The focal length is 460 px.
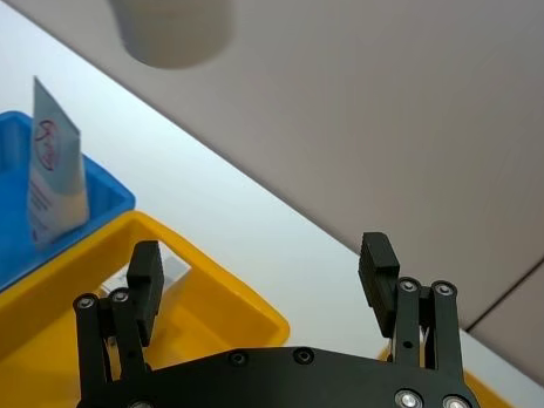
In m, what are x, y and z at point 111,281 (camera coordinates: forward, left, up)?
(0.311, 0.110, -0.054)

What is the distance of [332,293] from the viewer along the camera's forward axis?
503 mm

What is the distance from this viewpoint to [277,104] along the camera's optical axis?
533mm

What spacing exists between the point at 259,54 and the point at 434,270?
12.10 inches

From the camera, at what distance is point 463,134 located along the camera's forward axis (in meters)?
0.431

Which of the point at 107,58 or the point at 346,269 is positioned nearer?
the point at 346,269

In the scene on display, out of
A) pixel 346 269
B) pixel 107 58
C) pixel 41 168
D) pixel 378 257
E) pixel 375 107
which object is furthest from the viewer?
pixel 107 58

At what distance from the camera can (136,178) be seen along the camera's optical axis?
1.747 feet

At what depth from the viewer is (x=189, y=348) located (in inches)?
15.84

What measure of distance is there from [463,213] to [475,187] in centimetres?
3.3

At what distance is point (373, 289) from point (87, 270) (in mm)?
289

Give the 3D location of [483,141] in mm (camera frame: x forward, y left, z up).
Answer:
(424, -189, 56)

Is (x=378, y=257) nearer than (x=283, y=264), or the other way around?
(x=378, y=257)

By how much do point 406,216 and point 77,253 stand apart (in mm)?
334

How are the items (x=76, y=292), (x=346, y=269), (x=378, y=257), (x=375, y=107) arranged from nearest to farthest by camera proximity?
1. (x=378, y=257)
2. (x=76, y=292)
3. (x=375, y=107)
4. (x=346, y=269)

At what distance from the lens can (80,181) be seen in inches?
13.47

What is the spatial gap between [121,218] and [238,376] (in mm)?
311

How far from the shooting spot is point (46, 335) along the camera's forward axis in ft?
1.220

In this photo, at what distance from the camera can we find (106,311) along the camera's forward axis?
150 mm

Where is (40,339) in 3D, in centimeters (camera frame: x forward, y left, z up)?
(36.8, 19.1, -11.2)

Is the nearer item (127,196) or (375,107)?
(127,196)

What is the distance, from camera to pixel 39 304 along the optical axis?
1.145ft

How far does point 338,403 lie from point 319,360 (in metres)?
0.013
